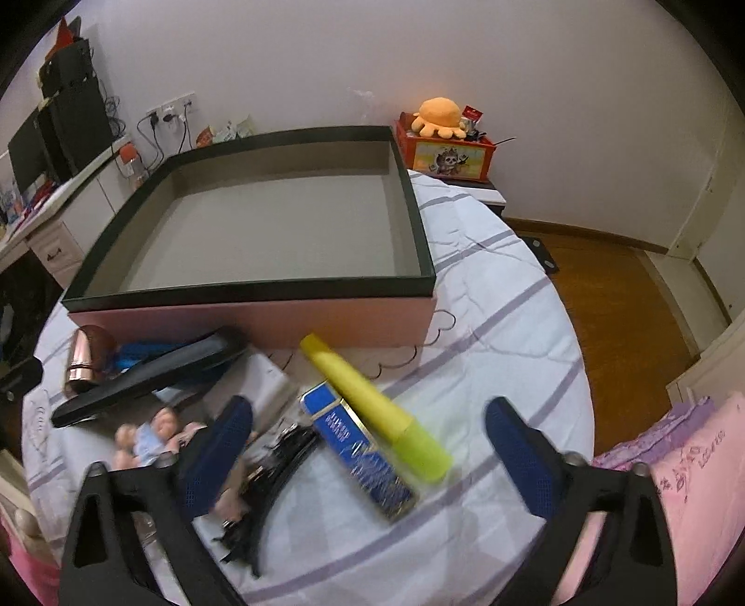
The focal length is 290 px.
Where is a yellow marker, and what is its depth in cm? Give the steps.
Location: (372, 410)
Opposite edges: (362, 418), (385, 396)
Apparent size = √((385 − 362)² + (418 − 396)²) = 32 px
Physical size ≈ 1.6 cm
Distance = focal length × physical size / apparent size = 290 × 1.6 / 32 = 14.5 cm
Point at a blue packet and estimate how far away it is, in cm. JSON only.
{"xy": [358, 452], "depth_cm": 12.9}
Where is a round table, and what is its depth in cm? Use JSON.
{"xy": [512, 289], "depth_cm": 20.5}
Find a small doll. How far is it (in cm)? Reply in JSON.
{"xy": [149, 438], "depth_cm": 10.6}
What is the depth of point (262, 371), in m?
0.145
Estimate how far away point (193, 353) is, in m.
0.122
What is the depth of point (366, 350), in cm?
17.7
